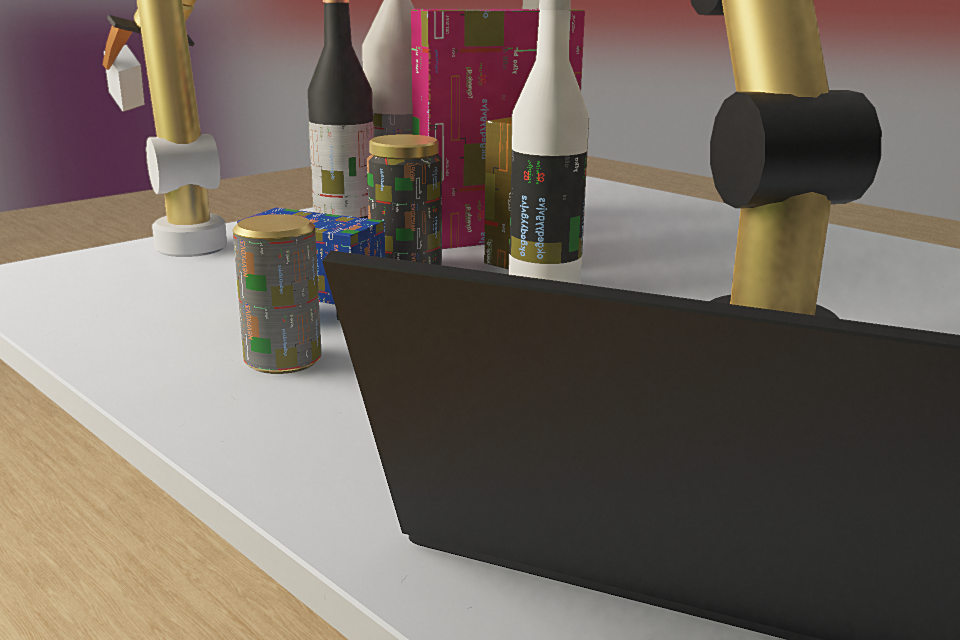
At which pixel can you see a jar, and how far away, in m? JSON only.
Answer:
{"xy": [407, 195], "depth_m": 0.983}

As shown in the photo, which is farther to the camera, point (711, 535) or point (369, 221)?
point (369, 221)

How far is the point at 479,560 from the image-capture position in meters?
0.526

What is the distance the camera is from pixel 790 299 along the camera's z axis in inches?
30.68

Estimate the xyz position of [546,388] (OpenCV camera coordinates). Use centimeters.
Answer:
(3.0, 3.1, 41.3)

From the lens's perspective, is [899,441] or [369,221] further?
[369,221]

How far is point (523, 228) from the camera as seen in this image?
93.8 cm

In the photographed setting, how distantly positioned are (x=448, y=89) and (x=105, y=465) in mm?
1727

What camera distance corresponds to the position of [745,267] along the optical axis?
2.590ft

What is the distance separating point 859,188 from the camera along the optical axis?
75.5cm

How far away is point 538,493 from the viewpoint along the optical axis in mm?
466

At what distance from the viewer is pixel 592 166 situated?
6276mm

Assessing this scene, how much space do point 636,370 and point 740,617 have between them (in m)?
0.168

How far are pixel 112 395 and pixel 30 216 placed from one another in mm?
4602

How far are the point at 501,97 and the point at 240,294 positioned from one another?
473 millimetres

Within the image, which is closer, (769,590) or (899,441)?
(899,441)

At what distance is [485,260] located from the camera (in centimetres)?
107.6

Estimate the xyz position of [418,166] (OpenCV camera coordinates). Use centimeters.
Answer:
(-6.5, -16.2, 97.6)
